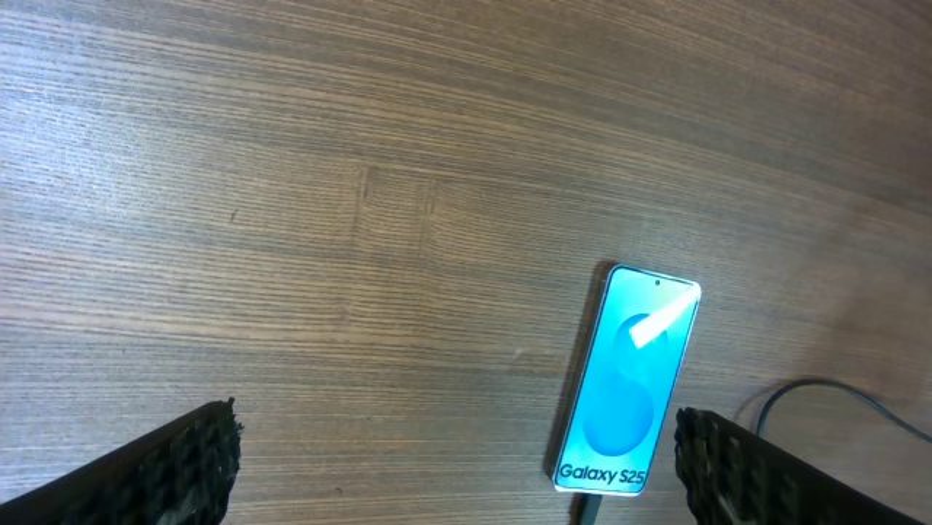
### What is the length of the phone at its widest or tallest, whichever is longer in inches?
5.7 inches

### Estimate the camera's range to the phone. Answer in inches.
11.6 inches

